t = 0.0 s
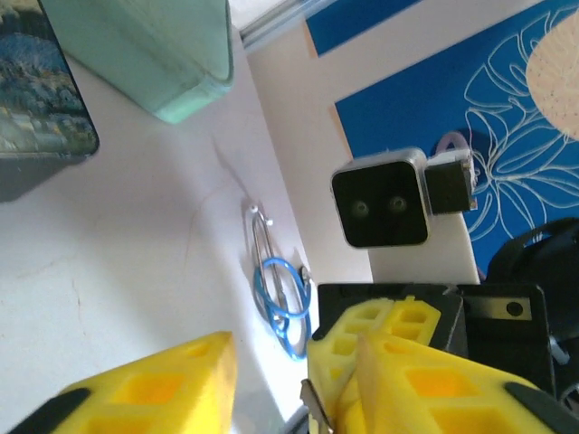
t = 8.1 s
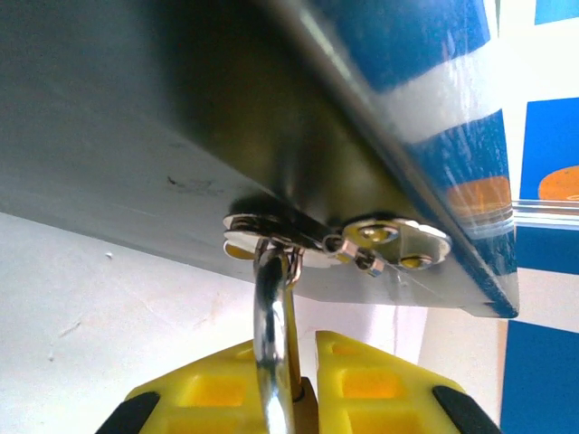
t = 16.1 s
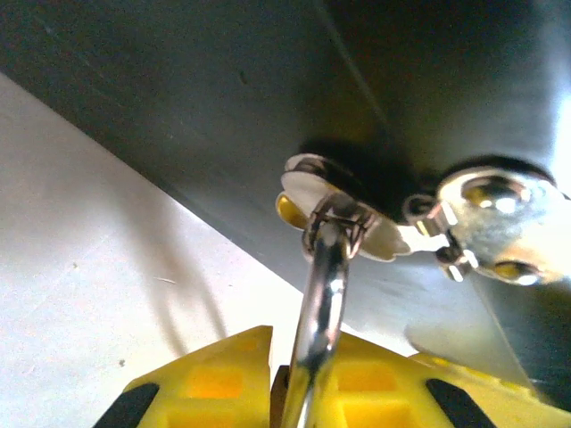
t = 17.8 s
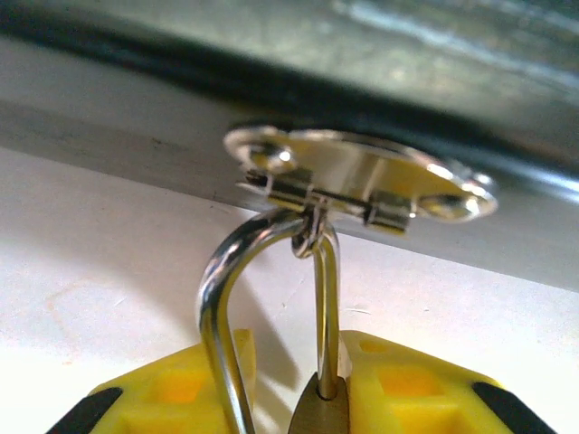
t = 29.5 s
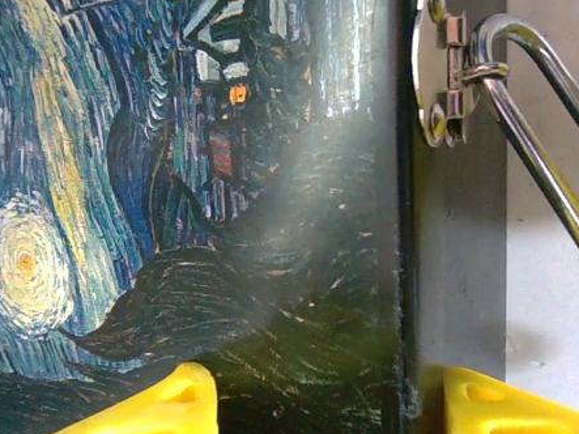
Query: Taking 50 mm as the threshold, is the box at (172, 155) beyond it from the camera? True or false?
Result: True
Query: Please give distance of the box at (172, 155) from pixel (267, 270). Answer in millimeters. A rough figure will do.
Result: ~23 mm
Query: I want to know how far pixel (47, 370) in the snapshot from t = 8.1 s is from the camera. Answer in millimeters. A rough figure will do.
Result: ~113 mm
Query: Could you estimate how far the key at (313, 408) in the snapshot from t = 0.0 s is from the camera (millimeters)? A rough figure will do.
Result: ~108 mm
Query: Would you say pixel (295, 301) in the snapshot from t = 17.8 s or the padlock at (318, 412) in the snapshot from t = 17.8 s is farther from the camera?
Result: Pixel (295, 301) in the snapshot from t = 17.8 s
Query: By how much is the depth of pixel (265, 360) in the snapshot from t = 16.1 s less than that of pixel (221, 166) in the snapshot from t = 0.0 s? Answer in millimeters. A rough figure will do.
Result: 443 mm
